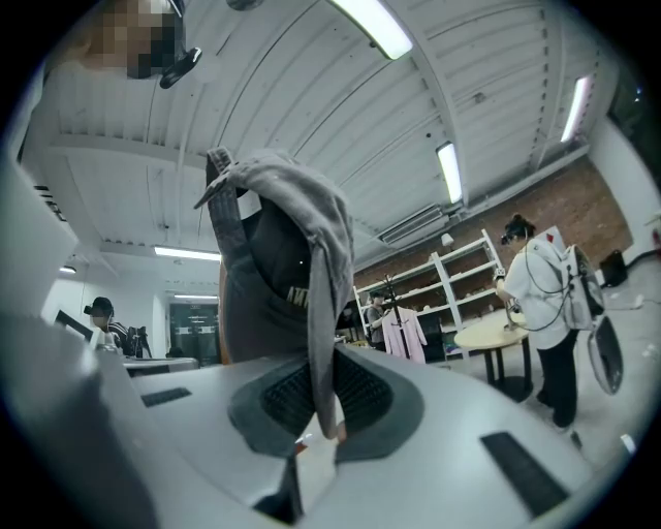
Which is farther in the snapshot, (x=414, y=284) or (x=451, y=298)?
(x=414, y=284)

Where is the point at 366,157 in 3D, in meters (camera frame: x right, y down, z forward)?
(0.390, -1.218, 1.537)

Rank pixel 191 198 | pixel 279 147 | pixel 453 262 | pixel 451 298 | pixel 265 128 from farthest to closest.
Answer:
1. pixel 453 262
2. pixel 451 298
3. pixel 191 198
4. pixel 279 147
5. pixel 265 128

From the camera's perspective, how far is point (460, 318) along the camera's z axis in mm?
2020

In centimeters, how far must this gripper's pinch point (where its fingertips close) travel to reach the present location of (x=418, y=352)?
216.1

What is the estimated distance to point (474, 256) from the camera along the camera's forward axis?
222.0 cm

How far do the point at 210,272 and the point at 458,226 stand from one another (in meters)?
5.421

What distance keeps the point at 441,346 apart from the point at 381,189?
8.392ft

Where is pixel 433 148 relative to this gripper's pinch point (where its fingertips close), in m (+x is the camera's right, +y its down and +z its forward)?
(1.255, -1.492, 1.341)

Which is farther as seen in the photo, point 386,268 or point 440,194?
point 386,268

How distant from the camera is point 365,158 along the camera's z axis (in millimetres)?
1552

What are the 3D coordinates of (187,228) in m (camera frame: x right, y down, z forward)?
(-2.148, -0.545, 1.807)

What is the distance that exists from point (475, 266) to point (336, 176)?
2764 millimetres

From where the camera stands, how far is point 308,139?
1244 mm

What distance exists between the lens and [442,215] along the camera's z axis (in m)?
2.440

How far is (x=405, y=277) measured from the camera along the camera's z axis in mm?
3110

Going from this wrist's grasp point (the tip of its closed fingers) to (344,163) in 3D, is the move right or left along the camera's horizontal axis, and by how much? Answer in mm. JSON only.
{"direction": "right", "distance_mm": 152}

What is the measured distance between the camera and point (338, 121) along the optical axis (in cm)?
111.4

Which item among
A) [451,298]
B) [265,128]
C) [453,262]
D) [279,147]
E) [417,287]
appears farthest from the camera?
[417,287]

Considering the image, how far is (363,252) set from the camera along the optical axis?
3.811m

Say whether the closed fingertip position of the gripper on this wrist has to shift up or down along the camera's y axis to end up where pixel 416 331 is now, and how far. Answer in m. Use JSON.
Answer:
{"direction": "down", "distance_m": 0.789}

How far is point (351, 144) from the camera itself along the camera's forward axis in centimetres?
135.8

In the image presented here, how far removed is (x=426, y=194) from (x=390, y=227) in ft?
3.036

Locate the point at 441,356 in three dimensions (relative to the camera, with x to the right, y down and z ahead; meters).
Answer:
(1.728, 1.442, 1.948)

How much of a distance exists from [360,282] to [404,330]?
228.1 cm

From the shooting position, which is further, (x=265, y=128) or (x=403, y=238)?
(x=403, y=238)

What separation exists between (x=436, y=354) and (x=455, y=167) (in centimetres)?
264.6
